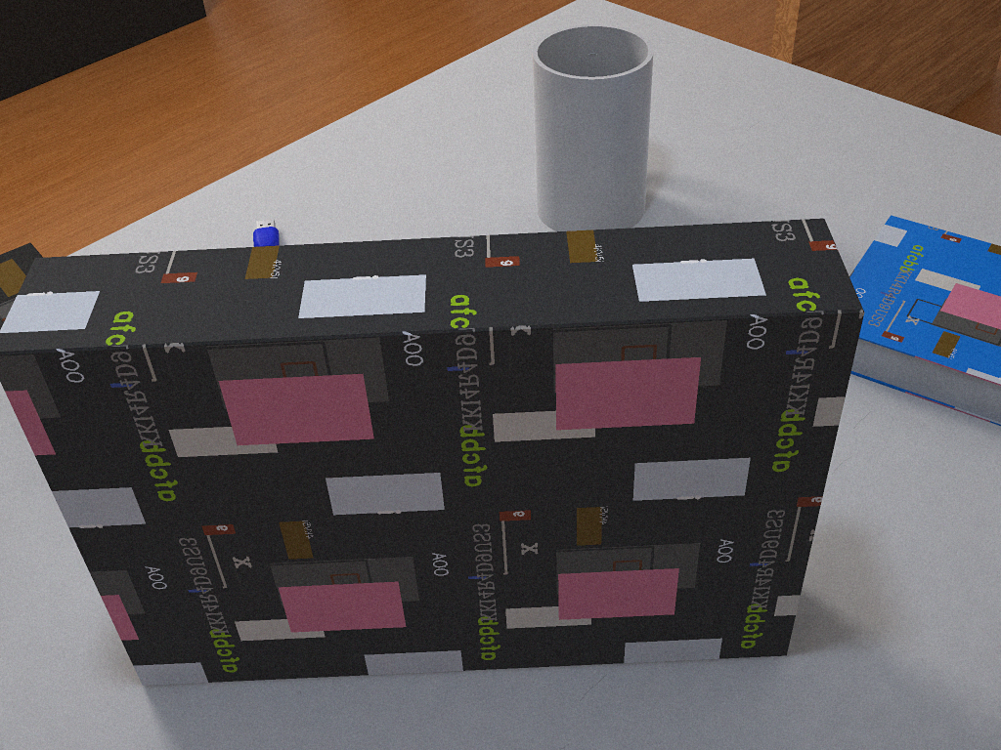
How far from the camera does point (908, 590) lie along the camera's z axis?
51.0cm

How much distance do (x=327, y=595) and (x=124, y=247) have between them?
38.5 centimetres

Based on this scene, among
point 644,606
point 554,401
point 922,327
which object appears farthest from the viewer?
point 922,327

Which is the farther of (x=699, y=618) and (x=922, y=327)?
(x=922, y=327)

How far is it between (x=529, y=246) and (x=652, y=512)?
112 millimetres

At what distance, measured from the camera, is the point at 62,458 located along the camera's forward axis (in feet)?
1.288

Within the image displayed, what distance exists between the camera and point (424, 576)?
0.443 metres

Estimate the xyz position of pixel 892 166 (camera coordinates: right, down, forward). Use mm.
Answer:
(272, -145, 774)

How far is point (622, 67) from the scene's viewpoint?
0.714 metres

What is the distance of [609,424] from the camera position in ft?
1.273

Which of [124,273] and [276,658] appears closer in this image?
[124,273]

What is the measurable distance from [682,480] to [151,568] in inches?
8.21

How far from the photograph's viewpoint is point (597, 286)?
1.219ft

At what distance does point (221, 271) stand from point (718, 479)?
193 mm

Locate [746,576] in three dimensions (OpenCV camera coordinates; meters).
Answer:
(0.099, 0.081, 0.448)

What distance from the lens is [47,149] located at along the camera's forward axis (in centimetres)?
210.5

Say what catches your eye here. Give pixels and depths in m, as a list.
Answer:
- mug [591, 126]: 0.671 m
- plug [266, 233]: 0.729 m

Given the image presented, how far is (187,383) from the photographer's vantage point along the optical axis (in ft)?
1.214
